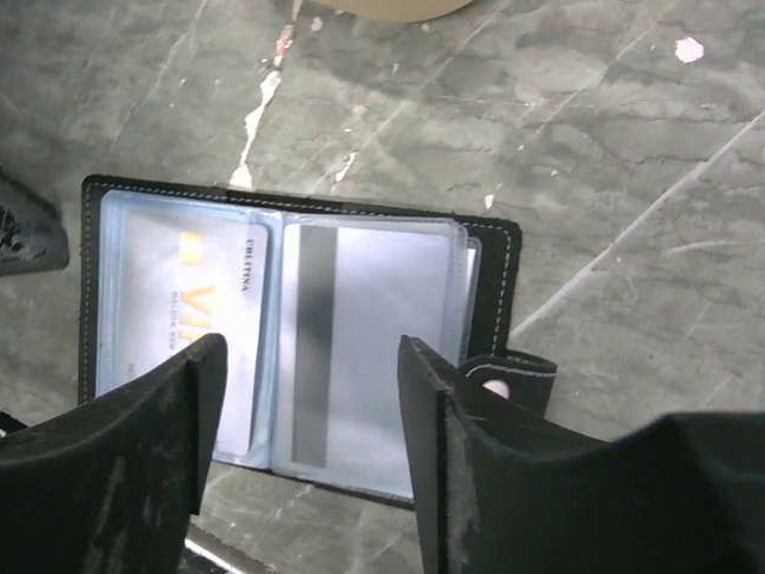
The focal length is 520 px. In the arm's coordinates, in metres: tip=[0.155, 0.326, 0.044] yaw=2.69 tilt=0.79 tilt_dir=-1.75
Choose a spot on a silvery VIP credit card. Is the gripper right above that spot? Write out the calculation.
Silvery VIP credit card: pixel (193, 257)
Going straight down, the gripper lands at: (335, 331)
Gap right in the picture ≈ -0.052 m
Gap up in the picture ≈ 0.023 m
Picture right, in the arm's axes = (cos(yaw), sin(yaw)) = (cos(2.69), sin(2.69)) = (-0.900, 0.436)
Picture up, in the arm's axes = (-sin(yaw), cos(yaw)) = (-0.436, -0.900)
Move = gap right × picture right + gap up × picture up = -0.052 × (-0.900, 0.436) + 0.023 × (-0.436, -0.900) = (0.037, -0.043) m
New position = tip + move = (0.155, 0.326) + (0.037, -0.043) = (0.192, 0.283) m
Length of the move = √(0.037² + (-0.043)²) = 0.057 m
Lined up (within 0.02 m)? 0.057 ≥ 0.02, so no
